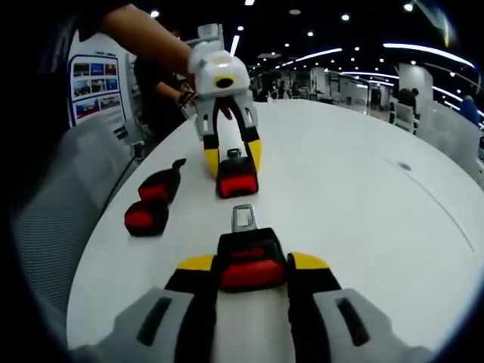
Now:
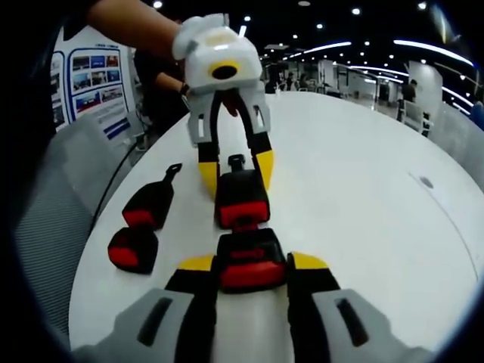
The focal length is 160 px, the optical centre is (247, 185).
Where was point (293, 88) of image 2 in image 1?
[286, 96]
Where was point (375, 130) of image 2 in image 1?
[359, 128]
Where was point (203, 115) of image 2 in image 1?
[207, 115]
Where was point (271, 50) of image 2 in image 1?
[264, 59]
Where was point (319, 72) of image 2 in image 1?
[311, 80]
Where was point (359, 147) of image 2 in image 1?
[341, 141]
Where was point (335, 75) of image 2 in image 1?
[327, 82]
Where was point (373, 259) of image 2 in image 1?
[350, 216]
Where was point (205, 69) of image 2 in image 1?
[211, 80]
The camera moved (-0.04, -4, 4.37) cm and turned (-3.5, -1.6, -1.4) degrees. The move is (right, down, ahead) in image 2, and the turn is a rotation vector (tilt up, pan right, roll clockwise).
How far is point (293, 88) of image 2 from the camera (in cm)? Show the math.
Same point in image 1: (286, 96)
Lens distortion: too large to triangulate
Estimated depth ≈ 462.8 cm
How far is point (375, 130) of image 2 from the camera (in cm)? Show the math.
Same point in image 1: (359, 128)
Lens distortion: too large to triangulate
Estimated depth ≈ 38.5 cm
